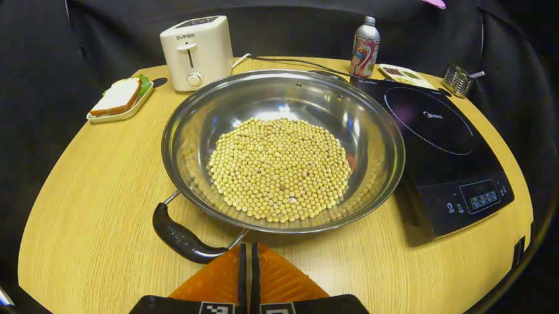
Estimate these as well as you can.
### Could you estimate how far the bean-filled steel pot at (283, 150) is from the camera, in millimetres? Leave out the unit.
263

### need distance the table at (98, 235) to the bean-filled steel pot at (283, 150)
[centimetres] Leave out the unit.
26.8

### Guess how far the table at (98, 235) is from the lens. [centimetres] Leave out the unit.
16.8

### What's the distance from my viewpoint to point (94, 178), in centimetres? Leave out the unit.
22.7

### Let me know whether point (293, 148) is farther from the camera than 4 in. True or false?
true

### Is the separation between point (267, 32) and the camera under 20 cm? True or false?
false

